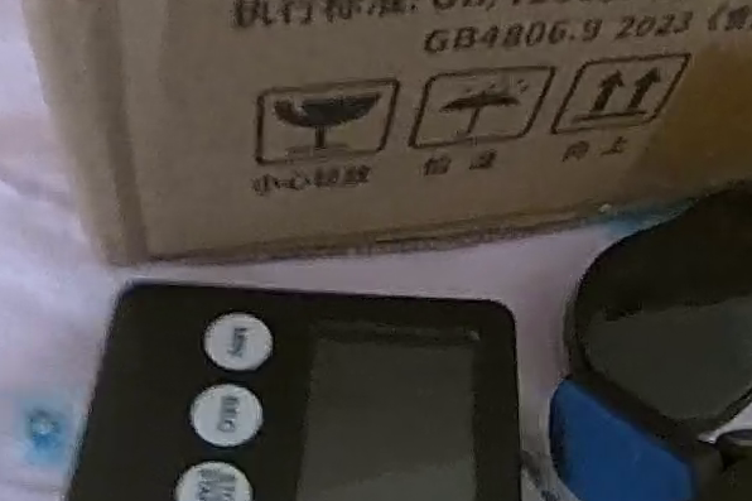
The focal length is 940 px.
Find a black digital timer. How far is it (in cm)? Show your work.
Location: (265, 433)
Edges: (86, 426), (517, 450)
Size in pixels = √((517 − 86)² + (450 − 426)²) = 432 px
Actual size ≈ 6.7 cm
Distance from the camera = focal length × actual size / size in pixels = 940 × 6.7 / 432 = 14.6 cm
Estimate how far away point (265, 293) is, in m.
0.154
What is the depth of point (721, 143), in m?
0.158
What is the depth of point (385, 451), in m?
0.138
